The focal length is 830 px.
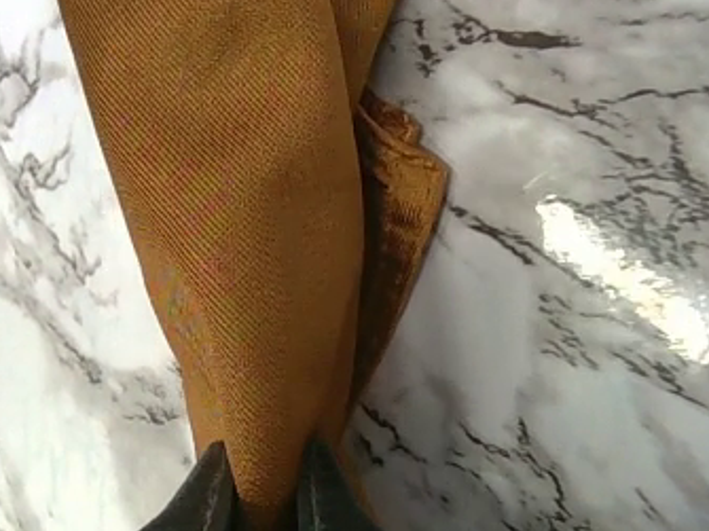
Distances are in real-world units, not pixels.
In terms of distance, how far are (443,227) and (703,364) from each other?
0.149ft

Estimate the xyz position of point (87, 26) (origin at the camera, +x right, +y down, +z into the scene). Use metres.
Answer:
(-0.040, -0.036, 0.126)

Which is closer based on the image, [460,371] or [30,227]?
[460,371]

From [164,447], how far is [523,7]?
0.131m

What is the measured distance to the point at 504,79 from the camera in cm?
12.6

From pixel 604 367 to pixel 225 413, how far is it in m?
0.053

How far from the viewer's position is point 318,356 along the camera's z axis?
12.0cm

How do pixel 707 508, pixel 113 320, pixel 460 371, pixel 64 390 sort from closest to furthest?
pixel 707 508 → pixel 460 371 → pixel 113 320 → pixel 64 390

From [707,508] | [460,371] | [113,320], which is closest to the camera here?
[707,508]

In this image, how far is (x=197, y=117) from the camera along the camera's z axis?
116 millimetres

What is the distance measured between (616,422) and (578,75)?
48mm

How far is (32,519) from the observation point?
0.846 ft

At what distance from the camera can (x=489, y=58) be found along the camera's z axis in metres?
0.128

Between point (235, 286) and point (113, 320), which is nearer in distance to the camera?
point (235, 286)

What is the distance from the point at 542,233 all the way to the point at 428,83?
1.24 inches

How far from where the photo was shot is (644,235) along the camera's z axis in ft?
0.370

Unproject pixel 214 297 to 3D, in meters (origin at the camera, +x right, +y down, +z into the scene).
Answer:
(-0.019, 0.004, 0.113)

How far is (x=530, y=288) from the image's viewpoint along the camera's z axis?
0.411ft

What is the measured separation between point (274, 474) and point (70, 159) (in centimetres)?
13.6

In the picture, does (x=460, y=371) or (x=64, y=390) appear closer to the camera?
(x=460, y=371)

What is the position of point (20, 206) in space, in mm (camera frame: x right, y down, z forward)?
(-99, -17, 243)

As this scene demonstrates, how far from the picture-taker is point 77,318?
22.4 centimetres

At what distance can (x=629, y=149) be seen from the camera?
0.114 meters
